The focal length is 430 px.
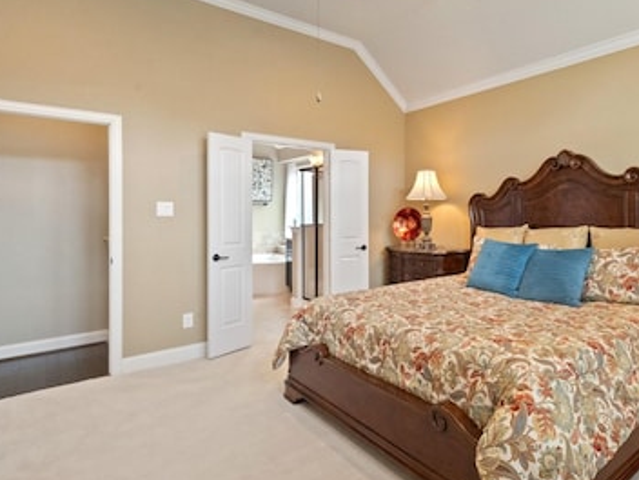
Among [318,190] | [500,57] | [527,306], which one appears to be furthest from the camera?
[318,190]

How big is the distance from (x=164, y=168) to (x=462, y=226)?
3.09 m

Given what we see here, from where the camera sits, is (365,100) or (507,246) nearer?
(507,246)

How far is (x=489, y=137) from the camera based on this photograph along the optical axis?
14.1 feet

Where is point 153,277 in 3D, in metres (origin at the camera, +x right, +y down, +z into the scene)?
(-1.36, 0.30, 4.00)

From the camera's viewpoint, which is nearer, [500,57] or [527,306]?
[527,306]

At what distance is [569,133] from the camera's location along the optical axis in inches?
137

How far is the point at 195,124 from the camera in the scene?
4.11 m

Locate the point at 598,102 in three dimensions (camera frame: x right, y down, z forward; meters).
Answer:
(2.41, -1.18, 3.25)

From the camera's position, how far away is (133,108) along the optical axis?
386 cm

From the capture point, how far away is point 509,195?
3.96m

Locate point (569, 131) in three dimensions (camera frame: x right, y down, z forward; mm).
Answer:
(2274, -982, 3473)

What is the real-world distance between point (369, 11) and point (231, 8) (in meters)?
1.32

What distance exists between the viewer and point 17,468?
2514 mm

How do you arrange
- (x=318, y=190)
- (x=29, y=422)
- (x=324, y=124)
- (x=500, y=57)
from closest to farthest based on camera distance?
(x=29, y=422) < (x=500, y=57) < (x=324, y=124) < (x=318, y=190)

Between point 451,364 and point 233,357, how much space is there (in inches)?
107

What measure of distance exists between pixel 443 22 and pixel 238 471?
158 inches

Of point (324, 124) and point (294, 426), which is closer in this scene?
point (294, 426)

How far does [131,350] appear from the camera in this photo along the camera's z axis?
3898mm

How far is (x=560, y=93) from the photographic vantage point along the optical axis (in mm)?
3544

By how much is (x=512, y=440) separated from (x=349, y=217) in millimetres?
3652

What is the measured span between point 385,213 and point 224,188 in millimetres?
2086

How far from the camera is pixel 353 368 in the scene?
246 cm
